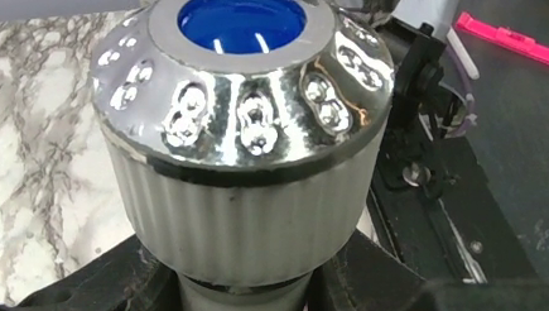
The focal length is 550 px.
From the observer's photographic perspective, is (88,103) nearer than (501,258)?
No

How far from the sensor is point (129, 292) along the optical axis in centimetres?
7.8

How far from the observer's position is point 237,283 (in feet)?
0.253

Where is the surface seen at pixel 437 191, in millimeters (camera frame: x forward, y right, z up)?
(581, 173, -38)

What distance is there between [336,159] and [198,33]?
23 mm

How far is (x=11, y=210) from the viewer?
562 millimetres

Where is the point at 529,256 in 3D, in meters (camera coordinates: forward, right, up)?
(0.543, 0.254, -0.099)

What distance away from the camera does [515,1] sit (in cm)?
79.1

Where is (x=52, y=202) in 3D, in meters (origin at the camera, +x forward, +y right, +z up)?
(0.568, -0.228, -0.048)

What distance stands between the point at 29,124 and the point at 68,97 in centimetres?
5.5

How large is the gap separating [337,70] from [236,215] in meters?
0.021

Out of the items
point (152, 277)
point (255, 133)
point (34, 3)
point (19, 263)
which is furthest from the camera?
point (34, 3)

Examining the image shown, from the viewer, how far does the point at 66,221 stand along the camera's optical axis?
0.556 metres

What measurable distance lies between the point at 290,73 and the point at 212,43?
0.038ft

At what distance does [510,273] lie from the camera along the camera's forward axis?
1.738 ft

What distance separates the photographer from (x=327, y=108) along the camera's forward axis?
2.42 inches

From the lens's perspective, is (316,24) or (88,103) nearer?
(316,24)

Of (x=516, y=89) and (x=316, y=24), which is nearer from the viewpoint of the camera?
(x=316, y=24)

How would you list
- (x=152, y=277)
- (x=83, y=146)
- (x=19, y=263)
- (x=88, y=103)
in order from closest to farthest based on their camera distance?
(x=152, y=277) → (x=19, y=263) → (x=83, y=146) → (x=88, y=103)

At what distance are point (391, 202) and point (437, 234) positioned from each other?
56 millimetres

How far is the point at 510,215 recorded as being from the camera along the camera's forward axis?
22.49 inches

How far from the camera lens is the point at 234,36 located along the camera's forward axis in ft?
0.219
